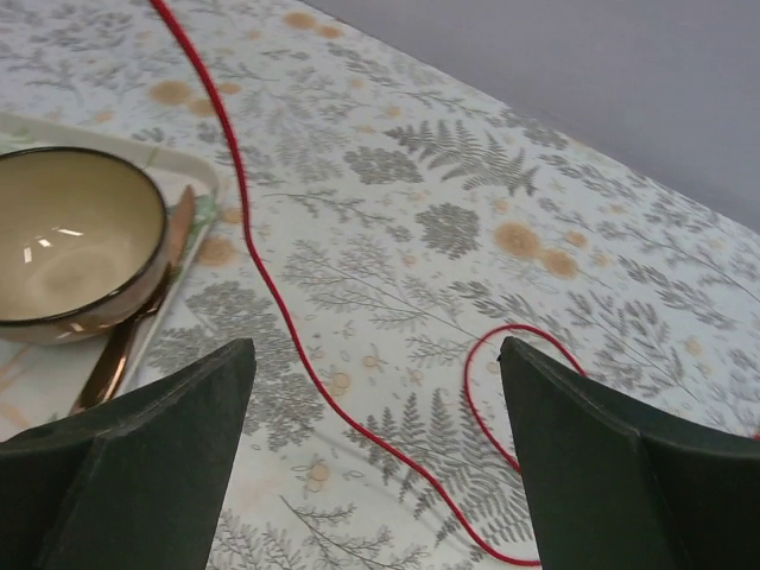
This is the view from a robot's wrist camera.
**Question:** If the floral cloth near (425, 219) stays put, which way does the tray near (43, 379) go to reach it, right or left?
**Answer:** Right.

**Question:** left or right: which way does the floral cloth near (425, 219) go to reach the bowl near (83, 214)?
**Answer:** Left.

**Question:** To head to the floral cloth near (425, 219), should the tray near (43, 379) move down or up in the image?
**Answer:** Up.

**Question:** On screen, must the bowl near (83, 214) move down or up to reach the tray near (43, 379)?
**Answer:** Down.

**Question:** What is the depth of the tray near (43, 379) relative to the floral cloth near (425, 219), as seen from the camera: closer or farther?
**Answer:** Closer.

